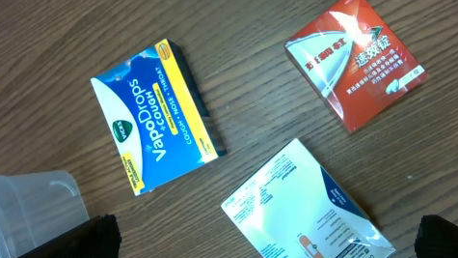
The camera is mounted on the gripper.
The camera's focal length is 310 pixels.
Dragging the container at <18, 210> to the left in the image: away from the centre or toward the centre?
away from the centre
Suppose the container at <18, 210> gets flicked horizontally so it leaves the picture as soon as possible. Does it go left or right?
left
